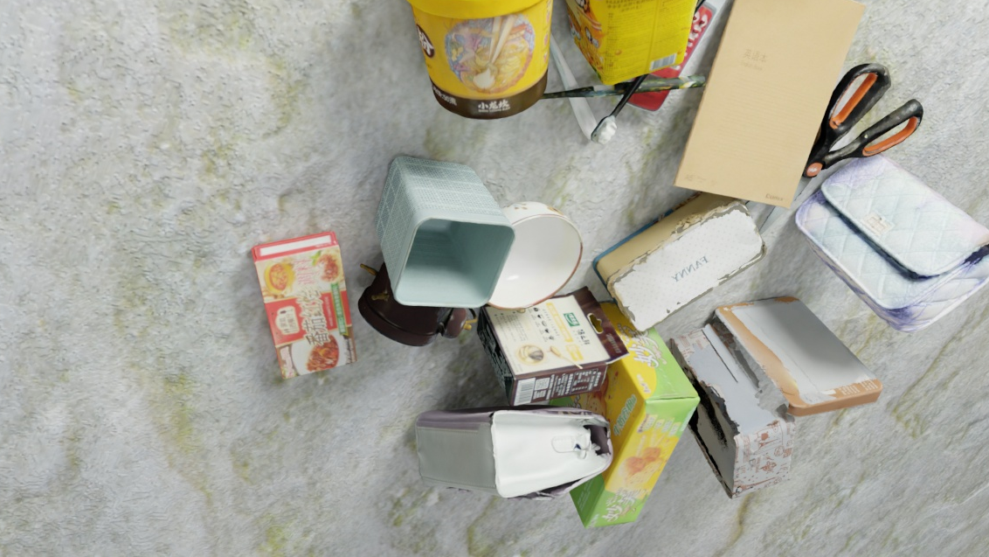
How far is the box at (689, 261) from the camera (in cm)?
86.0
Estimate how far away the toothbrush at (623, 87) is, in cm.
71.3
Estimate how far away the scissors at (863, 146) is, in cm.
86.3
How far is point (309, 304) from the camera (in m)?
0.747
